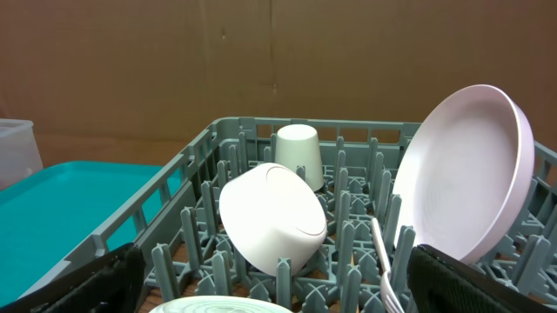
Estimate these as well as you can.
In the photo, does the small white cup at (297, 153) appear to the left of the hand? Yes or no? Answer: No
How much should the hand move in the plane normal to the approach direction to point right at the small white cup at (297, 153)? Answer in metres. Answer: Move 0.027 m to the right and 0.088 m down.
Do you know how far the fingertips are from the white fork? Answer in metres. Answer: The gap is 0.237 m.
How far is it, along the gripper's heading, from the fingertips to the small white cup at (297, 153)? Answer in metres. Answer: 0.284 m ahead.
